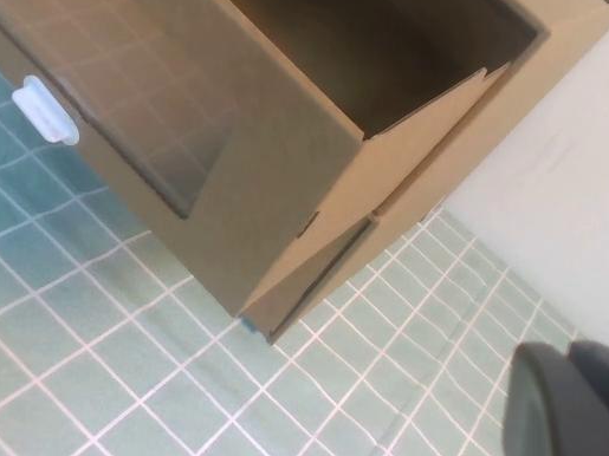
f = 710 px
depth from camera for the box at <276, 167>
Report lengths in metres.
0.268 m
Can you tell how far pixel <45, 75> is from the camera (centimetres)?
34.2 cm
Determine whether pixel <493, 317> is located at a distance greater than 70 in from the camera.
nope
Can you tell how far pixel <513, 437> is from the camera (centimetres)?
11.0 cm
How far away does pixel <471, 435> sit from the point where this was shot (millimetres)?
565 mm
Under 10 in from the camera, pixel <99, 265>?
nope
